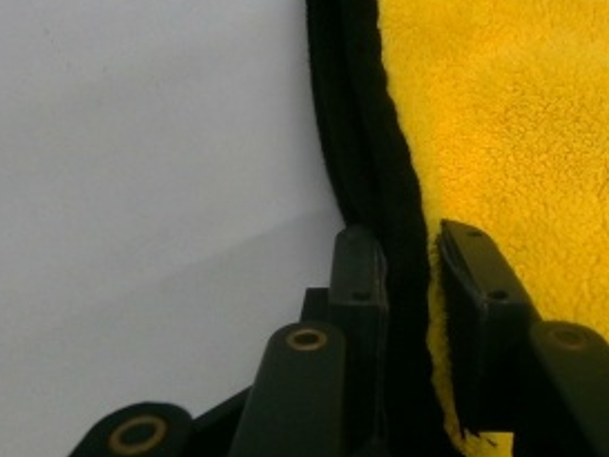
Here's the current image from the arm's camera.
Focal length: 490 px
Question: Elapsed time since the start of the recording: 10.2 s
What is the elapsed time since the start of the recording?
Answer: The elapsed time is 10.2 seconds.

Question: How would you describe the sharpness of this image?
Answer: Slightly soft and grainy

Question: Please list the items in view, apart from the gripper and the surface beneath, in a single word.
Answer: Towel

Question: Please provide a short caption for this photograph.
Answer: Gripper at the edge of a cloth

Question: In this picture, how far from the camera is the surface at (576, 121)? (in inches)
Answer: 4.5

Question: Could you tell me how far apart the black hem at (378, 179) and the surface at (92, 152) really are? (in inches)
Answer: 2.9

Question: What's the camera's distance to the surface at (92, 152)? (in inches)
Answer: 5.1

Question: How far away from the viewer does the black hem at (378, 179) sit? (in inches)
Answer: 3.9

